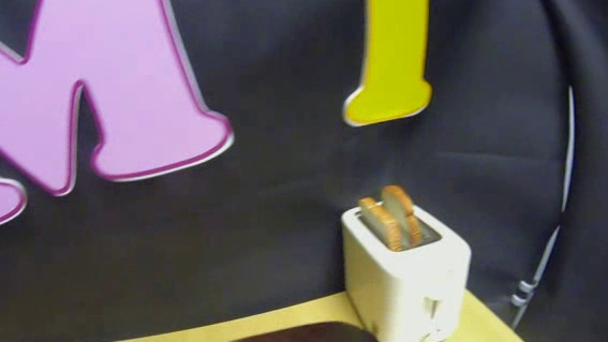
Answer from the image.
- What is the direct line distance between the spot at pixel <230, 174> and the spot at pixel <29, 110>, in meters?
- 0.235 metres
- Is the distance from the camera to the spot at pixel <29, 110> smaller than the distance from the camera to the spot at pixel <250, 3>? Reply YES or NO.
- YES
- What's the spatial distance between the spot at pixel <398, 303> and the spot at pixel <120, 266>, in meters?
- 0.359 metres
